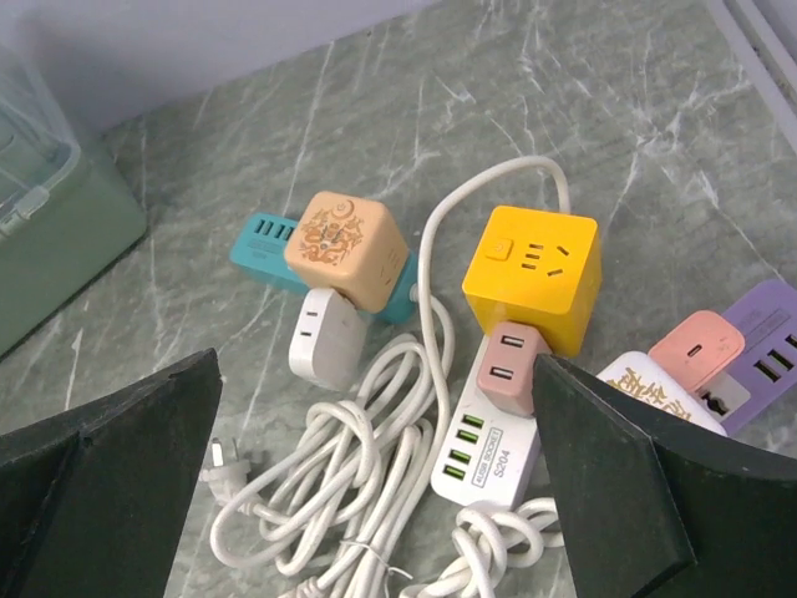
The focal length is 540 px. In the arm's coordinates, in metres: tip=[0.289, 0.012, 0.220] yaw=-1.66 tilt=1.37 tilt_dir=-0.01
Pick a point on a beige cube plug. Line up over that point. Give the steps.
Beige cube plug: at (345, 252)
Where the gripper would land: (497, 474)
Error right in the image ≈ -0.070 m
Error up in the image ≈ 0.123 m
Image right, in the arm's axes = (cos(yaw), sin(yaw)) = (cos(-1.66), sin(-1.66)) = (-0.089, -0.996)
Image up, in the arm's axes = (-sin(yaw), cos(yaw)) = (0.996, -0.089)
Move = error right * image right + error up * image up = -0.070 * (-0.089, -0.996) + 0.123 * (0.996, -0.089) = (0.129, 0.059) m
Target = tip + move = (0.289, 0.012) + (0.129, 0.059) = (0.418, 0.071) m
Length of the move = sqrt(0.129^2 + 0.059^2) = 0.142 m
Lined up before moving (within 0.02 m)? 0.142 >= 0.02, so no
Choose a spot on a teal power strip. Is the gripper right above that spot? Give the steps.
Teal power strip: at (257, 254)
Where the gripper would land: (497, 474)
Error right in the image ≈ -0.178 m
Error up in the image ≈ 0.178 m
Image right, in the arm's axes = (cos(yaw), sin(yaw)) = (cos(-1.66), sin(-1.66)) = (-0.089, -0.996)
Image up, in the arm's axes = (-sin(yaw), cos(yaw)) = (0.996, -0.089)
Move = error right * image right + error up * image up = -0.178 * (-0.089, -0.996) + 0.178 * (0.996, -0.089) = (0.193, 0.161) m
Target = tip + move = (0.289, 0.012) + (0.193, 0.161) = (0.482, 0.173) m
Length of the move = sqrt(0.193^2 + 0.161^2) = 0.251 m
Lined up (within 0.02 m)? 0.251 >= 0.02, so no
